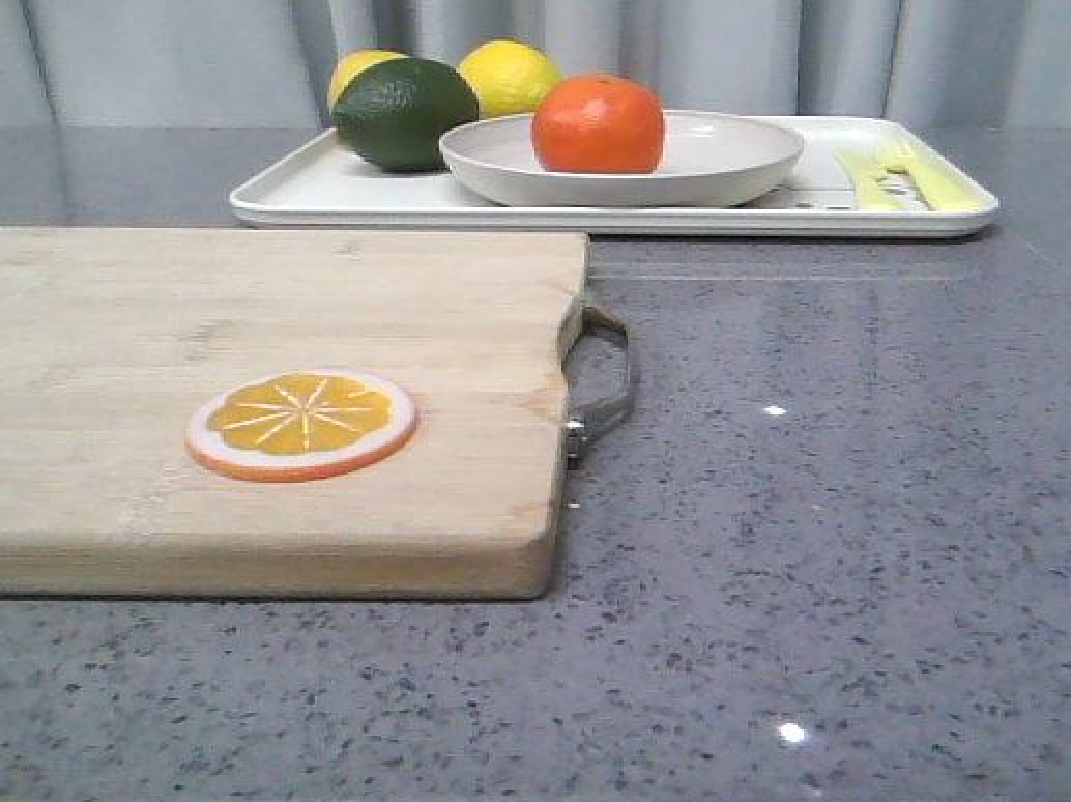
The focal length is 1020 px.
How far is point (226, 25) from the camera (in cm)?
72.3
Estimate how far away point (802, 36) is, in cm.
78.2
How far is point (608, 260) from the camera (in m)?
0.483
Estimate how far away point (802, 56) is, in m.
0.783
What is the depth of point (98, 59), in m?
0.752
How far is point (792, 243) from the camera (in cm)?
47.9
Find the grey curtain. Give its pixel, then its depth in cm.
(67, 13), 74.4 cm
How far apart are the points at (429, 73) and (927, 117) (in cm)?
38.7
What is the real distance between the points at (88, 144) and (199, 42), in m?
0.122
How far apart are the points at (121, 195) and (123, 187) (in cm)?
0.7
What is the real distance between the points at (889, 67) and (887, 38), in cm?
2.1
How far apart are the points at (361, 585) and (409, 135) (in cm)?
40.2
